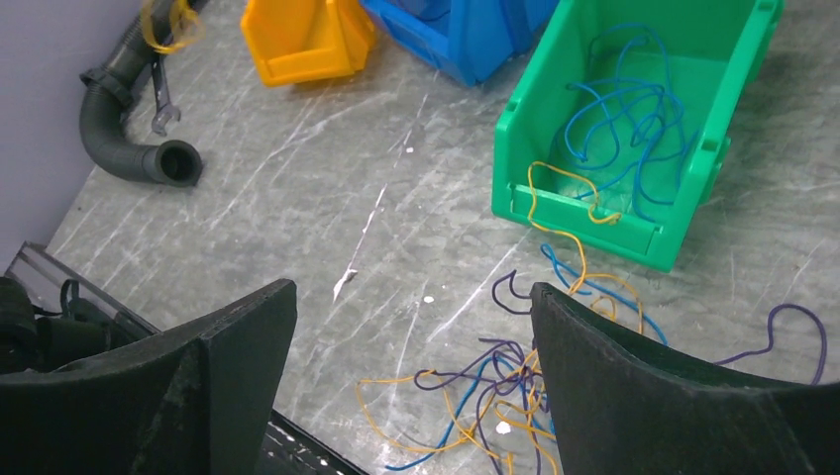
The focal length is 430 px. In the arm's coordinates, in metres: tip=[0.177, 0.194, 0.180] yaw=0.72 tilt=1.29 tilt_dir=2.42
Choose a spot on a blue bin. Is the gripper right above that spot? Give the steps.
Blue bin: at (465, 35)
Where the gripper would land: (525, 350)
Error right in the image ~ -0.010 m
Error up in the image ~ 0.225 m
Image right, in the arm's axes = (cos(yaw), sin(yaw)) = (cos(0.72), sin(0.72)) = (0.752, 0.659)
Image up, in the arm's axes = (-sin(yaw), cos(yaw)) = (-0.659, 0.752)
Move = error right * image right + error up * image up = -0.010 * (0.752, 0.659) + 0.225 * (-0.659, 0.752) = (-0.156, 0.163) m
Target = tip + move = (0.177, 0.194) + (-0.156, 0.163) = (0.021, 0.357) m
Distance to move = sqrt((-0.156)**2 + 0.163**2) = 0.226 m
Lined up (within 0.02 m)? 0.226 >= 0.02, so no
